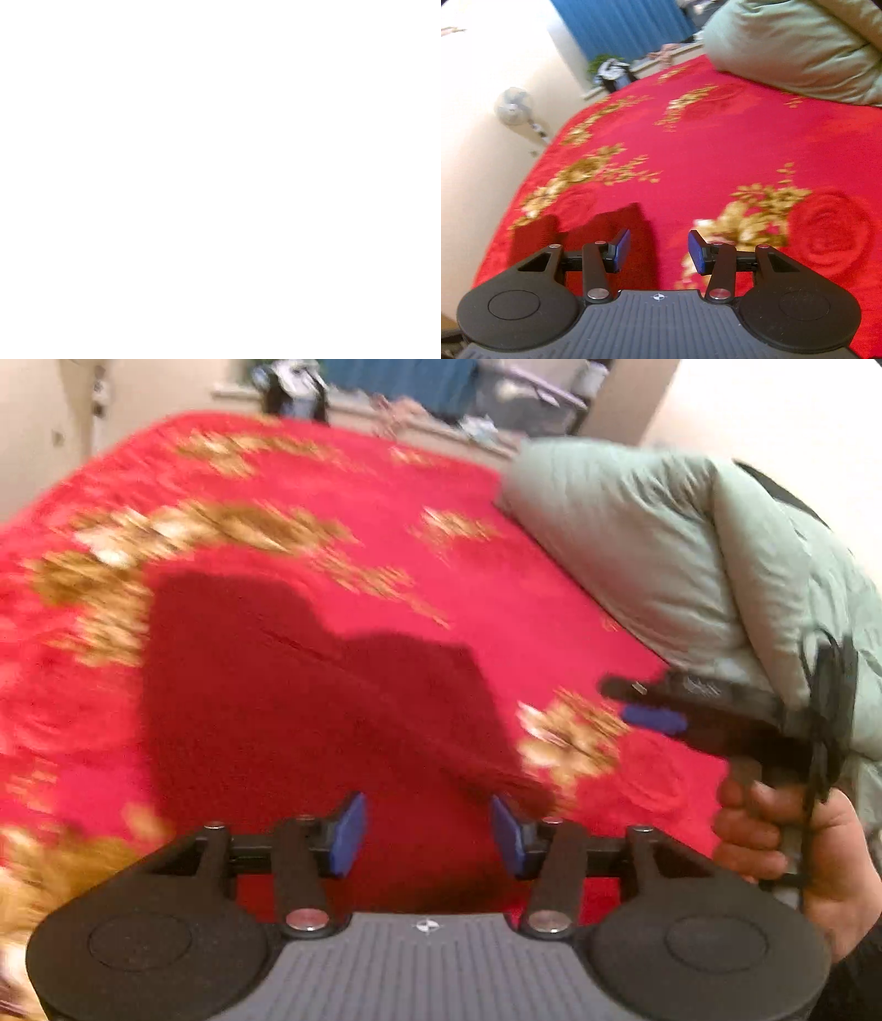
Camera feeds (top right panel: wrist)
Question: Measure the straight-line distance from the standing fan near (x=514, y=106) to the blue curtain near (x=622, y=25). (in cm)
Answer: 155.4

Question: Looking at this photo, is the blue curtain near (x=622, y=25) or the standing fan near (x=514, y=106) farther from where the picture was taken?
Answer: blue curtain

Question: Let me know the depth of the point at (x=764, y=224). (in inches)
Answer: 10.3

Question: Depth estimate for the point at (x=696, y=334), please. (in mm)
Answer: 41

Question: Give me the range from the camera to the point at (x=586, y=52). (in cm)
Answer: 212.3

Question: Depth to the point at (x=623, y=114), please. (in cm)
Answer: 91.1

